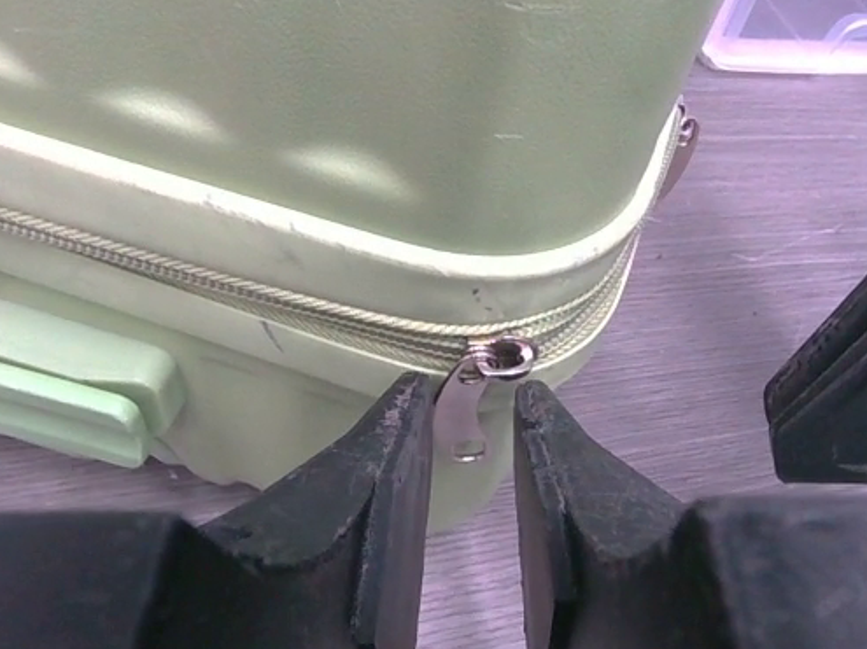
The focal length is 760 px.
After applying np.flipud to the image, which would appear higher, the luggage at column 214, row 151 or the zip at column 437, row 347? The zip.
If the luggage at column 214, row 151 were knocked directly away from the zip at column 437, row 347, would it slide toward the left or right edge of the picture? Left.
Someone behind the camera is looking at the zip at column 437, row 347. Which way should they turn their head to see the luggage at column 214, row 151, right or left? Left.
